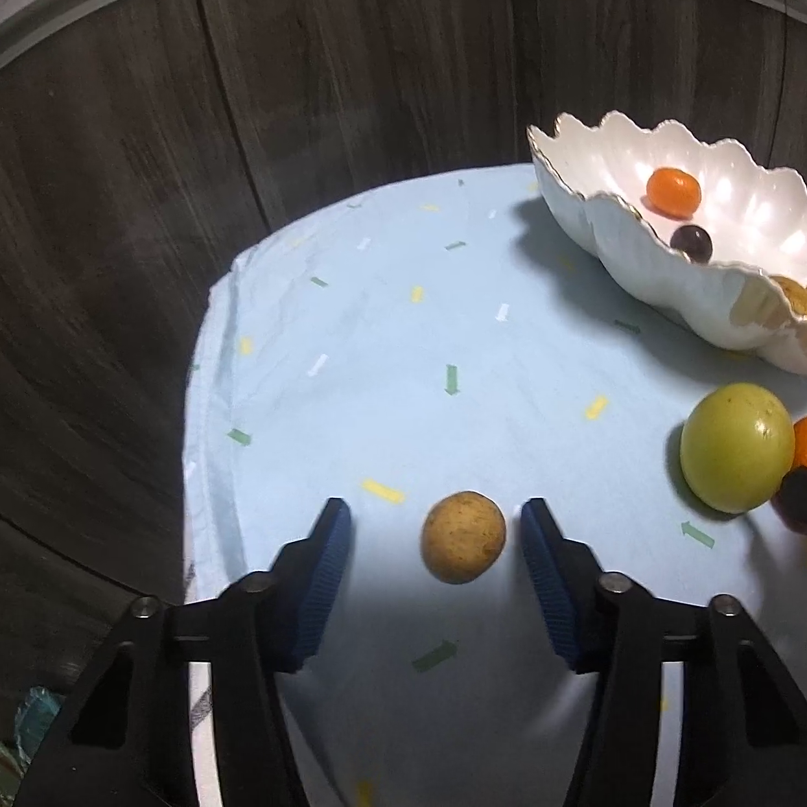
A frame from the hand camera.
Prompt: A list of the two items meant to run from left to right was accidentally written right to left. Which item heads that mistaken list, the small round fruit at (463, 533) or the green fruit at (736, 439)?
Response: the green fruit

Prompt: If the photo is flipped horizontally, on which side of the green fruit at (736, 439) would the small round fruit at (463, 533) appear: right or left?
Response: right

